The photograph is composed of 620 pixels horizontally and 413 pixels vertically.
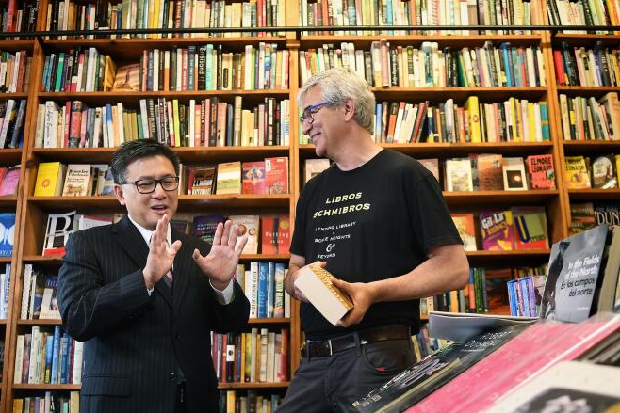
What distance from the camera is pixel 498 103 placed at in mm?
3106

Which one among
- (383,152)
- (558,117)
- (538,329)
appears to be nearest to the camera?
(538,329)

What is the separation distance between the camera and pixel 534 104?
307 centimetres

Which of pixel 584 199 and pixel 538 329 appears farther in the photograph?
pixel 584 199

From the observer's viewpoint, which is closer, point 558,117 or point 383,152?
point 383,152

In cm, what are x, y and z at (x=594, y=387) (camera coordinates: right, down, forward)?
(23, 15, 42)

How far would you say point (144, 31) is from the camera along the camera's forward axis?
117 inches

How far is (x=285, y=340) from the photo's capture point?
2778 mm

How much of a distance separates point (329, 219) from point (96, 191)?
2.00 meters

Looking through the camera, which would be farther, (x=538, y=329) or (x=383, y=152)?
(x=383, y=152)

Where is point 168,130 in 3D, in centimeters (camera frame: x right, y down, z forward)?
(-81, -43, 307)

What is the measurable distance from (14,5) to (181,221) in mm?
1713

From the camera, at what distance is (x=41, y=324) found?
9.29ft

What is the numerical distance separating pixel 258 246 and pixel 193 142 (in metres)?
0.69

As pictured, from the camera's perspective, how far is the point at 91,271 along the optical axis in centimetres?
156

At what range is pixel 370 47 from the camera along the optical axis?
126 inches

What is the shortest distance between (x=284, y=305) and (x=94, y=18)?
2088 millimetres

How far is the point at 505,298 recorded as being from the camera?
9.54 ft

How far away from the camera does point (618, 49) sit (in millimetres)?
3211

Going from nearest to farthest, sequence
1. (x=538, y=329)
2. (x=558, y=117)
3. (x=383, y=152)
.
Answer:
(x=538, y=329)
(x=383, y=152)
(x=558, y=117)

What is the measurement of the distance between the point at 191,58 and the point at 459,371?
2.80 m

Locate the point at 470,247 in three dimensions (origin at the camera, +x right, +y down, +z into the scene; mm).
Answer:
(908, 235, 2984)

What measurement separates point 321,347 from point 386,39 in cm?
218
